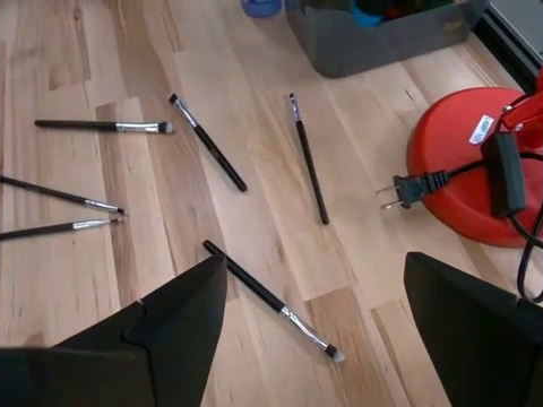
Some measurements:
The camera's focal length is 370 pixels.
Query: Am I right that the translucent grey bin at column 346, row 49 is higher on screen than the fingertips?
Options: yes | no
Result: yes
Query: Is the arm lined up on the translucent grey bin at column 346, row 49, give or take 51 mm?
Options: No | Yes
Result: No
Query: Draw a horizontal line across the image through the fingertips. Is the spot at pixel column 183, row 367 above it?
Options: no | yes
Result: no
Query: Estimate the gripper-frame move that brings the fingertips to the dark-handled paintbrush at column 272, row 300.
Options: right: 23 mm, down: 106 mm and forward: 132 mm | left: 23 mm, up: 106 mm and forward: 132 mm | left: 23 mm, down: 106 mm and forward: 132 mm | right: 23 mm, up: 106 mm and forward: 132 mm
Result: left: 23 mm, down: 106 mm and forward: 132 mm
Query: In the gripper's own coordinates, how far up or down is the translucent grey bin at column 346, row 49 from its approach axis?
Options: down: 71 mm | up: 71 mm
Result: up: 71 mm
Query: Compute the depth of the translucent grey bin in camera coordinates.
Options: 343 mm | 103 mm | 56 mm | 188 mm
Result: 343 mm
